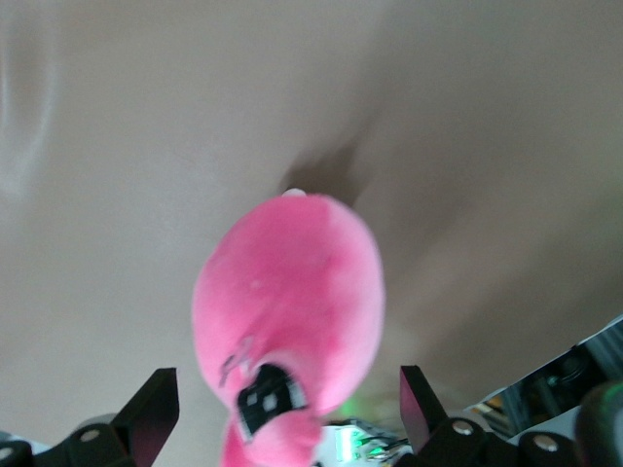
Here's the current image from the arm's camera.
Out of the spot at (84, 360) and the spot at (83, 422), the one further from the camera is the spot at (83, 422).
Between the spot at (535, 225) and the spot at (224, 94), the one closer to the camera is the spot at (224, 94).
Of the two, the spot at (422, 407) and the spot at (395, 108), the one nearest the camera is the spot at (422, 407).
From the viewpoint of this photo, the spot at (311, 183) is 63.1cm away.
